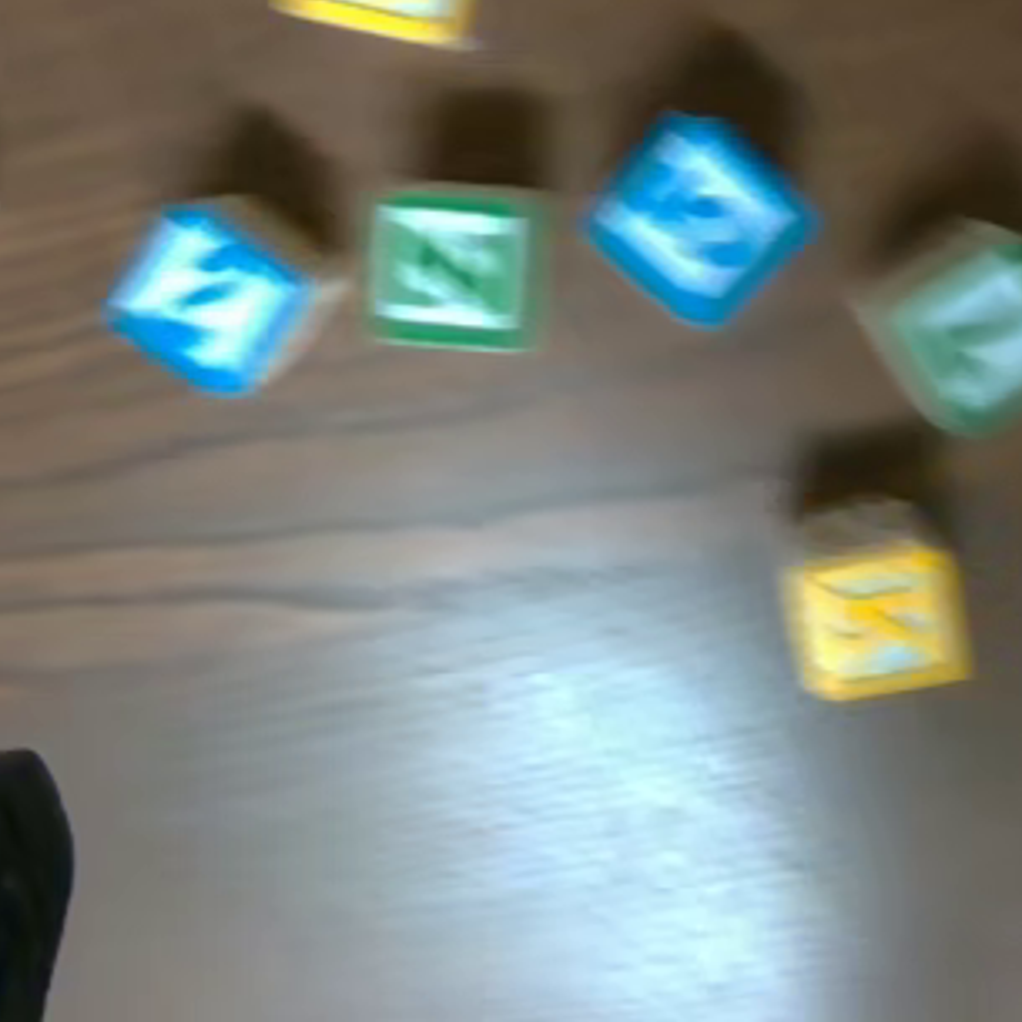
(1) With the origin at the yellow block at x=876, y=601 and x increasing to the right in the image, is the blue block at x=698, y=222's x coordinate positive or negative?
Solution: negative
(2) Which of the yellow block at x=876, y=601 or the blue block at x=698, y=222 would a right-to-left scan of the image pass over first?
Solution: the yellow block
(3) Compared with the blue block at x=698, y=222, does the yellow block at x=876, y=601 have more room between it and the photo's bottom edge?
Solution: no
